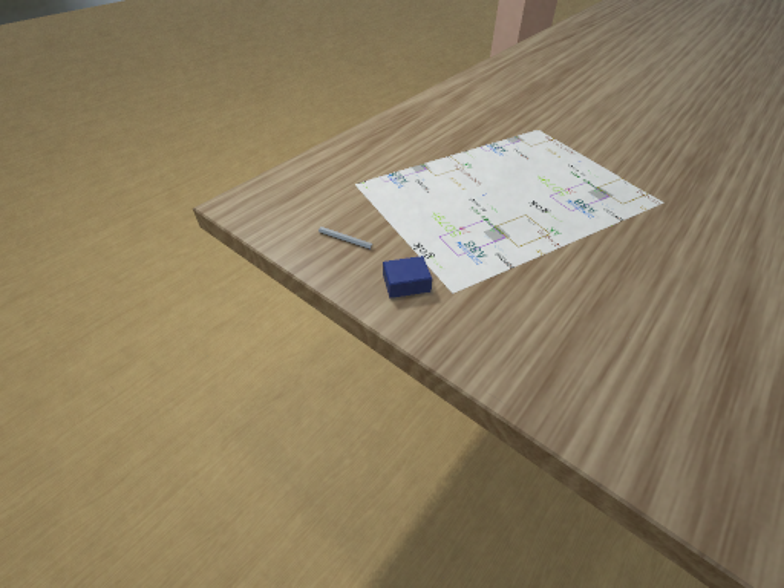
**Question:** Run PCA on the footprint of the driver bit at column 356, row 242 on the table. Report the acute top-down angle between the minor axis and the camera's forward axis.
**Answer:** approximately 27°

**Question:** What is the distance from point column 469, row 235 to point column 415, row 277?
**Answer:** approximately 4.2 inches

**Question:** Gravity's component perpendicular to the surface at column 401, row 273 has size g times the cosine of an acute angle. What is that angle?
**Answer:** approximately 1°

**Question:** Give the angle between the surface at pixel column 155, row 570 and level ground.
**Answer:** approximately 0°

